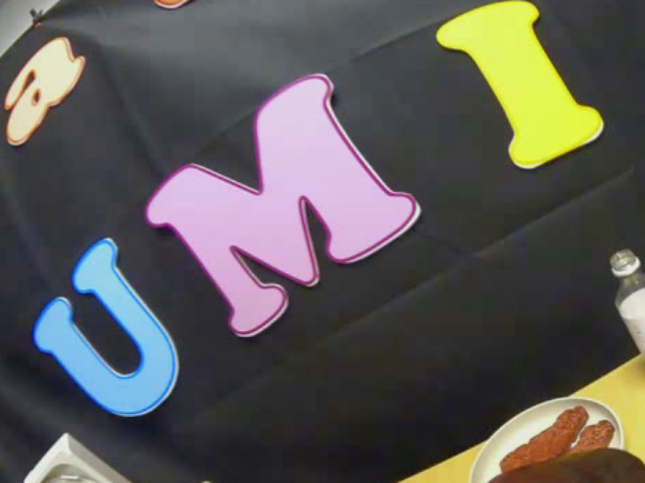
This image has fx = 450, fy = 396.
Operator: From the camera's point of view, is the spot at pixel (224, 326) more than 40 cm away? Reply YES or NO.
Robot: YES.
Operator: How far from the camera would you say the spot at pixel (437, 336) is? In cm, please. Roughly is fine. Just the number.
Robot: 66
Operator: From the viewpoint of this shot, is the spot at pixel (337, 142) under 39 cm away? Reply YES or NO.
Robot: NO.
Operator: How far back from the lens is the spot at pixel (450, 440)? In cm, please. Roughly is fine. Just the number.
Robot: 67
